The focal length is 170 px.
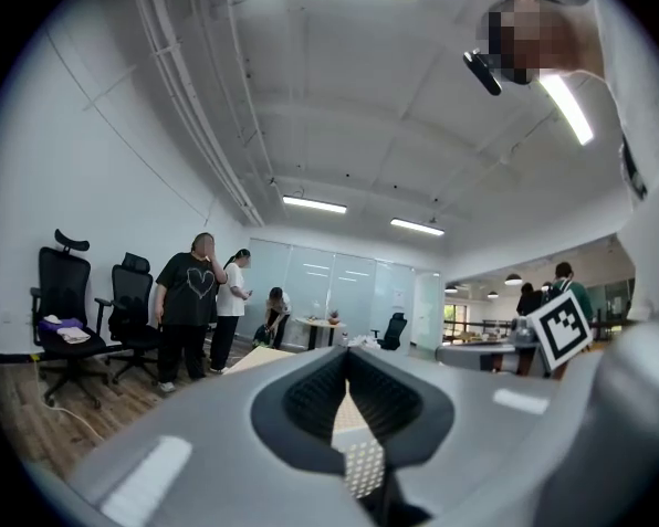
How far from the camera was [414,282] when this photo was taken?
3869 millimetres

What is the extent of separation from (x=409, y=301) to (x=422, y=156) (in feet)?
10.341

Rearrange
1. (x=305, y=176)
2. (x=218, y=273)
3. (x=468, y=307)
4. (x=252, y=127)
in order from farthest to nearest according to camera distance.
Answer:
(x=468, y=307) > (x=305, y=176) > (x=252, y=127) > (x=218, y=273)

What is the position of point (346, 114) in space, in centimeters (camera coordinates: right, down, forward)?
(19.9, -201.7, 179.9)

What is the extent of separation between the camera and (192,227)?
2209 millimetres

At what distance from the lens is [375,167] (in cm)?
283.4

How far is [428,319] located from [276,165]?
5135 millimetres

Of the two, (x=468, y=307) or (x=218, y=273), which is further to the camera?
(x=468, y=307)

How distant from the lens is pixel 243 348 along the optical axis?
2671 mm

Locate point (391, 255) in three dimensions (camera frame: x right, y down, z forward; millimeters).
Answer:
(1551, -194, 3972)

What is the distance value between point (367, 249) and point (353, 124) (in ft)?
8.676

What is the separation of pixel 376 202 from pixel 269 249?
8.913ft

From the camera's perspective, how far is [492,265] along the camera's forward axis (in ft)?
8.542

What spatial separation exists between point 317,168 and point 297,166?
1.340 ft

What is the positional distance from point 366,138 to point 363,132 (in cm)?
13.2

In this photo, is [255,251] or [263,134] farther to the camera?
[255,251]

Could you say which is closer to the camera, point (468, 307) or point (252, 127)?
point (252, 127)

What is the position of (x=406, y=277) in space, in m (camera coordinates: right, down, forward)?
(1.898, 0.359, 3.871)

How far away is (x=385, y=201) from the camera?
3573mm

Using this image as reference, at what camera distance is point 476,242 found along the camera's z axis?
3.111 metres

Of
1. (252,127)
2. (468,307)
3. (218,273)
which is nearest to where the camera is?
(218,273)

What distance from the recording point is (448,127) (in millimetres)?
1694

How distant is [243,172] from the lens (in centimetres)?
306.7
